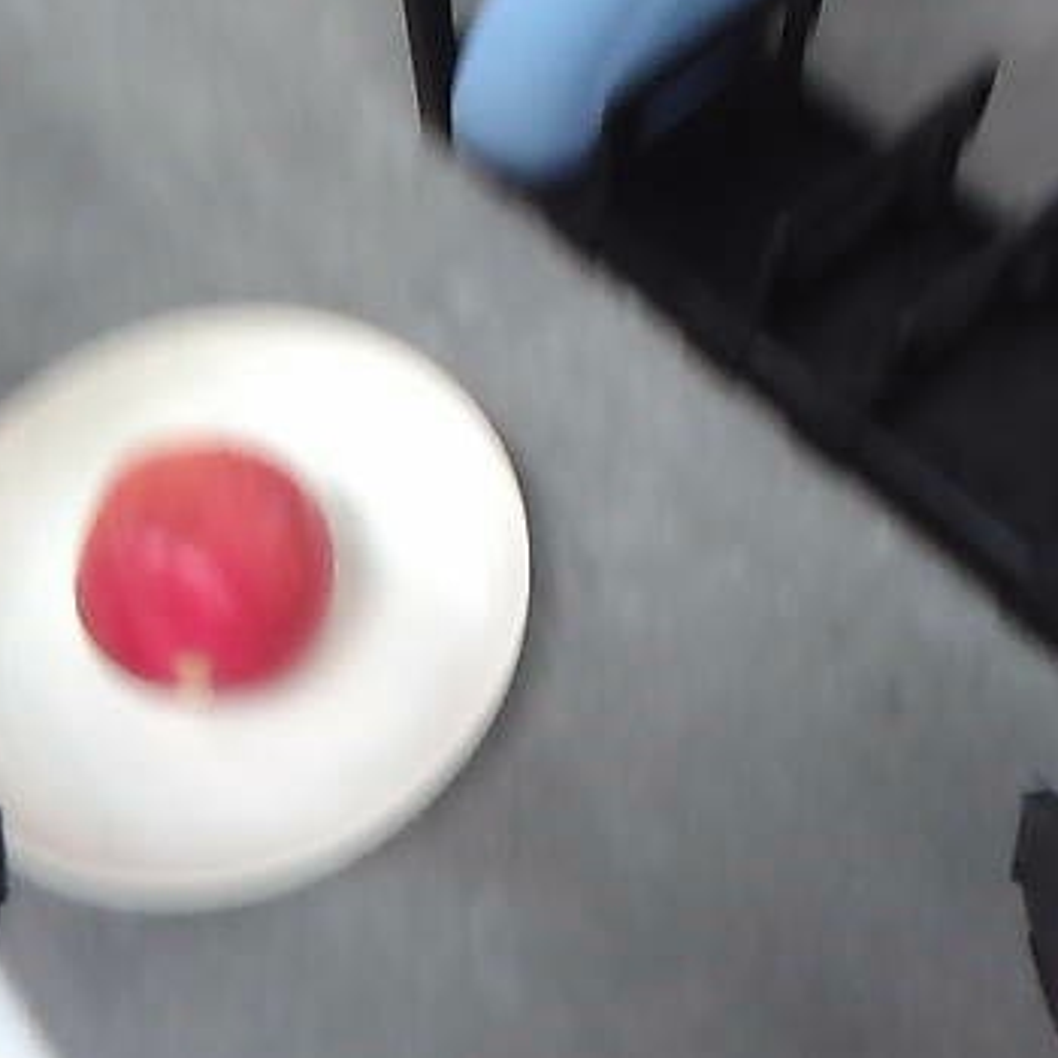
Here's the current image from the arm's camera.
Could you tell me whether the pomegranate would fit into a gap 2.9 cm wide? No.
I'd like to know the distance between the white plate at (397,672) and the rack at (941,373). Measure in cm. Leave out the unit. 22
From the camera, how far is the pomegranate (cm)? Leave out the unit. 39
